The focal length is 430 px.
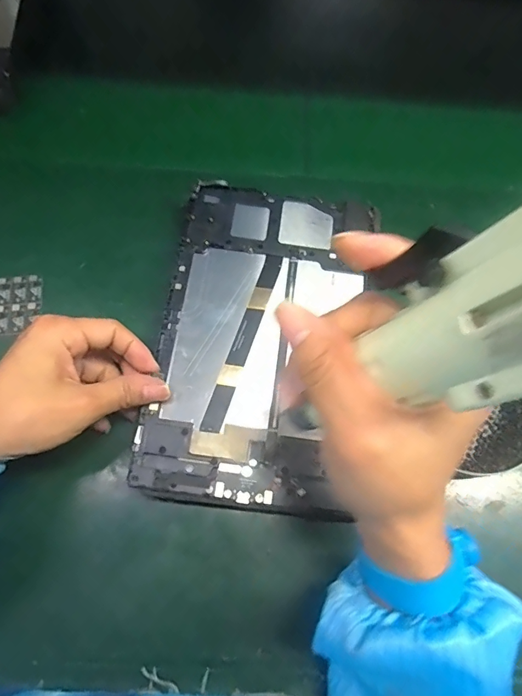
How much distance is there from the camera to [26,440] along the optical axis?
24.2 cm

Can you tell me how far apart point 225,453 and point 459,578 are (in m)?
0.147

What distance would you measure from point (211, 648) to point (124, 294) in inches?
10.03

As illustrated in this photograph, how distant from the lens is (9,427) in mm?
236

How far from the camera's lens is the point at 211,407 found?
0.295m

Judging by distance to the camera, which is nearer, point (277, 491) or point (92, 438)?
point (277, 491)

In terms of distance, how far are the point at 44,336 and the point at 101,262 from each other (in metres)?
0.127

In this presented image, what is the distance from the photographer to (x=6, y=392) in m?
0.240

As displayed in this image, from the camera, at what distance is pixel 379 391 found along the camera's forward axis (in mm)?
148

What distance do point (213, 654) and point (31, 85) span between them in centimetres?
53.4

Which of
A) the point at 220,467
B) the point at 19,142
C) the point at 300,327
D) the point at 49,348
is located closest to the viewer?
the point at 300,327

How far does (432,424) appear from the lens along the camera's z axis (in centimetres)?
15.2

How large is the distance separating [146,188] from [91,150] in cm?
10.1

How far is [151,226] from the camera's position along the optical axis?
1.222 ft

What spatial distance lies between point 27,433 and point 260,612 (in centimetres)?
17.9

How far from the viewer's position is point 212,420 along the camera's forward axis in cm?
29.2

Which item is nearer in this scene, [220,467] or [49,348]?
[49,348]

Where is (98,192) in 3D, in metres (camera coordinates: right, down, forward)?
(-0.147, -0.141, 0.394)

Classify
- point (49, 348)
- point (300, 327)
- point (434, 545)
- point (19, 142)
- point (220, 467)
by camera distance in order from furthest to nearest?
point (19, 142)
point (220, 467)
point (49, 348)
point (434, 545)
point (300, 327)

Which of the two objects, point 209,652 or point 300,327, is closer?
point 300,327

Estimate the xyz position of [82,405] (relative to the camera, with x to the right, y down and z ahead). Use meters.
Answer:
(-0.105, 0.034, 0.256)

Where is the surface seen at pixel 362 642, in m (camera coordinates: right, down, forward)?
(0.043, 0.125, 0.184)

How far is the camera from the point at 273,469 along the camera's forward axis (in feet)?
0.917
